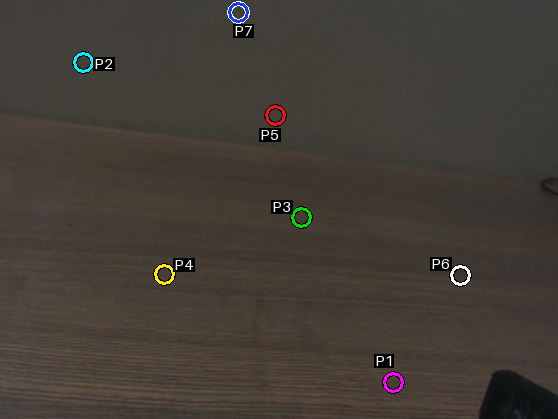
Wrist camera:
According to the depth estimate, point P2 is 560 millimetres from the camera.
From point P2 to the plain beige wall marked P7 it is 179 millimetres.
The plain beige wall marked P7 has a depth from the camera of 561 millimetres.
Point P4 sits 392 millimetres from the camera.
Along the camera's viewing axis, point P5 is 628 millimetres out.
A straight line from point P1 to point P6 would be 164 millimetres long.
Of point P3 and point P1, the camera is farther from point P3.
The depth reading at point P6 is 478 millimetres.
